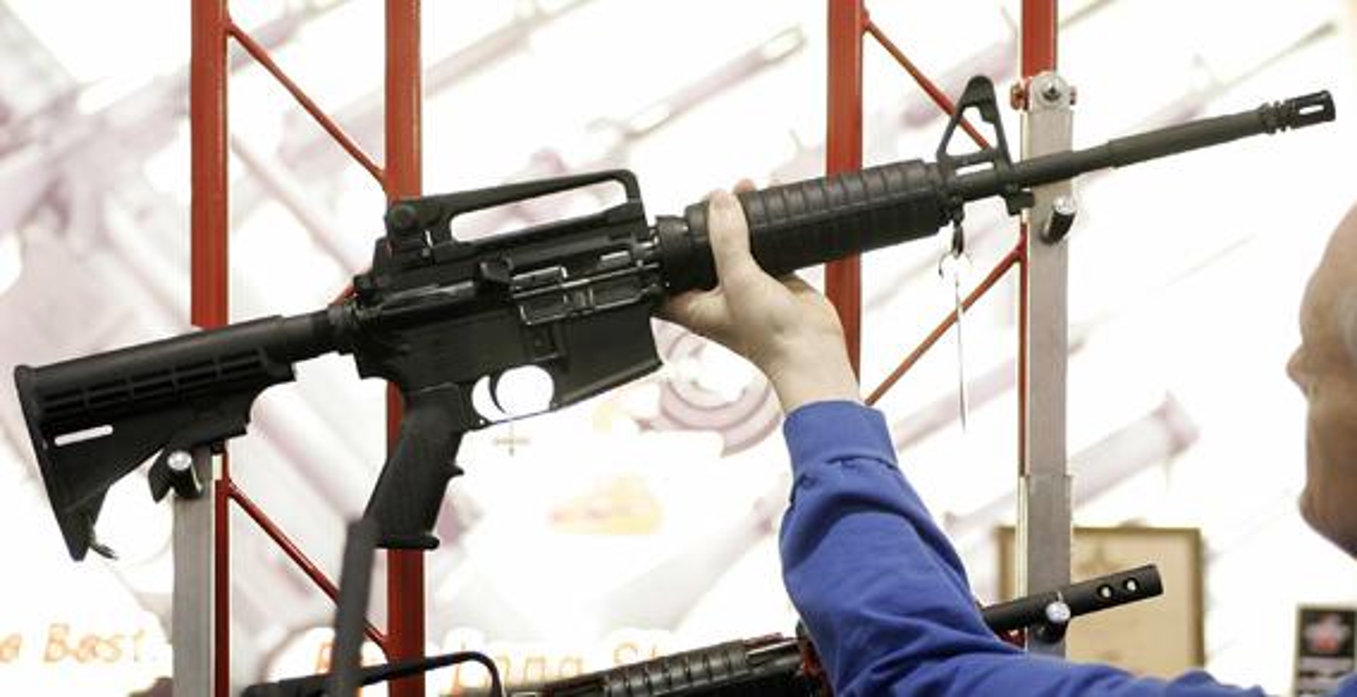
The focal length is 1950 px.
Query: depth of the black rifle at (512, 316)
Answer in meters. A rough figure will do. Format: JSON
Result: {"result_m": 1.3}
Query: depth of the spot at (677, 290)
Answer in meters. A rough figure will do. Format: JSON
Result: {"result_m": 1.3}
Query: From where this photo was taken, how far away is the pistol grip at (419, 469), in meters? A rough figure will do. Format: JSON
Result: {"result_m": 1.4}
Query: In this image, is the spot at (1040, 46) over 2 metres away from the camera? Format: JSON
Result: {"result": false}
Query: Estimate the distance between the camera and the spot at (593, 304). Answer in meters. A rough figure will do. Format: JSON
Result: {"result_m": 1.3}
Query: Estimate, in the real 3D scene, the distance from the black rifle at (512, 316) to the spot at (113, 383). Answer in meters. A rough figure will do. Format: JSON
Result: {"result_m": 0.3}
